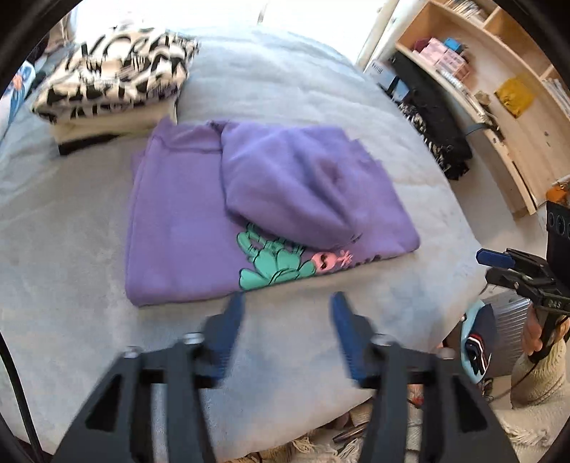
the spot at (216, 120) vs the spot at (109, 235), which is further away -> the spot at (216, 120)
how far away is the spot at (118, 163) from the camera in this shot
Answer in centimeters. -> 27.1 cm
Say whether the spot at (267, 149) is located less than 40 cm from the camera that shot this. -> yes
